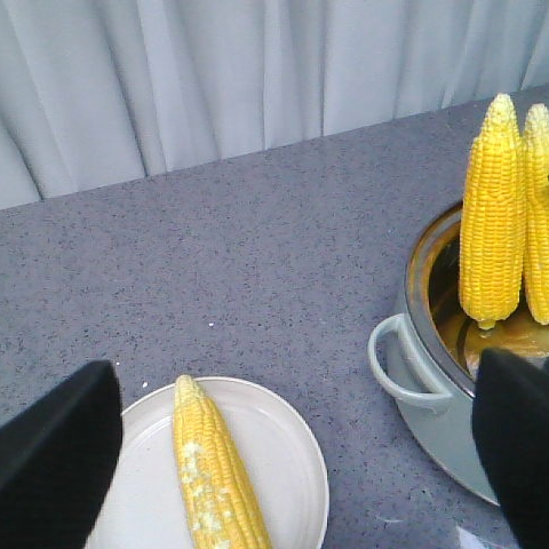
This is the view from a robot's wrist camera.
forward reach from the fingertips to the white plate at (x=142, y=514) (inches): 9.1
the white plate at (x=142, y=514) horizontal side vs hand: left
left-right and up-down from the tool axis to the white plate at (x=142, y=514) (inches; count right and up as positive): (-4.4, -10.8)
